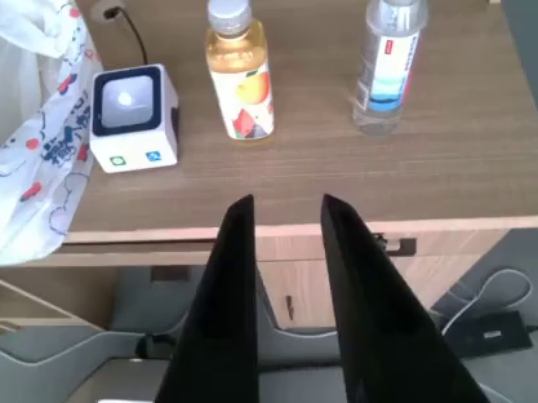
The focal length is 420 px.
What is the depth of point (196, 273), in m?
1.238
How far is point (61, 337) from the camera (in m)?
1.197
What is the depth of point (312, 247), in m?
0.553
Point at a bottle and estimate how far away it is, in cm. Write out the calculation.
Pixel: (236, 44)
Edge pixels: (210, 72), (267, 66)
Size in the image = sqrt((267 - 210)^2 + (72 - 66)^2) = 57 px
True size ≈ 5.7 cm
Distance = focal length * true size / size in the image = 420 * 5.7 / 57 = 42.0 cm
